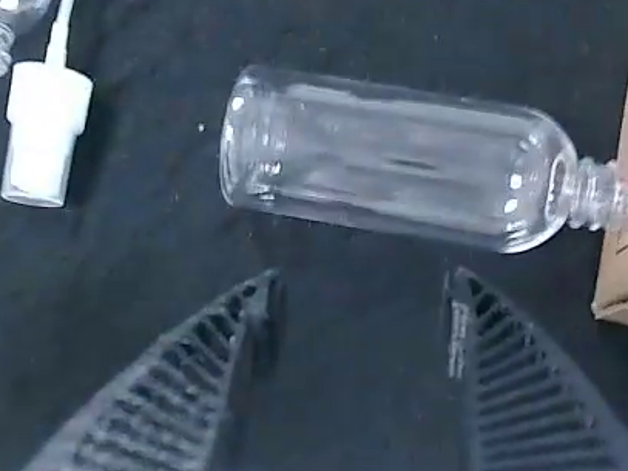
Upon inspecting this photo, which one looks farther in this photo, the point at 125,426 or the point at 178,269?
the point at 178,269

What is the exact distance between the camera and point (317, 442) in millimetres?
216

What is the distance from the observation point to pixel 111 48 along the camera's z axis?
24.7 centimetres

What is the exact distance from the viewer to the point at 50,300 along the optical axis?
0.762 ft

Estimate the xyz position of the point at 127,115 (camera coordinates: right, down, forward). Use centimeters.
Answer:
(-6.4, -4.1, 24.2)

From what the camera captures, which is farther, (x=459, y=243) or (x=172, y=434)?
(x=459, y=243)

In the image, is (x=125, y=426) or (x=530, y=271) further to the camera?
(x=530, y=271)

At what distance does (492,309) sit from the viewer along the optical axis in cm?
12.8

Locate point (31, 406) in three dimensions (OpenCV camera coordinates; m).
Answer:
(-0.086, 0.053, 0.226)

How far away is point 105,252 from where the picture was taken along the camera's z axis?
23.3 cm

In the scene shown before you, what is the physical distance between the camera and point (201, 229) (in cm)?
23.2

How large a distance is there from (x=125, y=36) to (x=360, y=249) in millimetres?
112

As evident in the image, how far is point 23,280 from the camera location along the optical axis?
0.23 meters

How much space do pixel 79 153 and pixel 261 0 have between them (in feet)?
0.27

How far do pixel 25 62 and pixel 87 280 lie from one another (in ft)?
0.24

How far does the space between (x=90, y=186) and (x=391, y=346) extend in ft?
0.37

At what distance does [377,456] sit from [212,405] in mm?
128

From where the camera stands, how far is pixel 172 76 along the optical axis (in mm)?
242

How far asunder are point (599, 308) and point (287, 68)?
5.05 inches

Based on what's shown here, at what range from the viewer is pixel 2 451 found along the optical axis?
223 mm

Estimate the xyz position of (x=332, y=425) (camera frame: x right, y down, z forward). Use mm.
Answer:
(6, 58, 216)
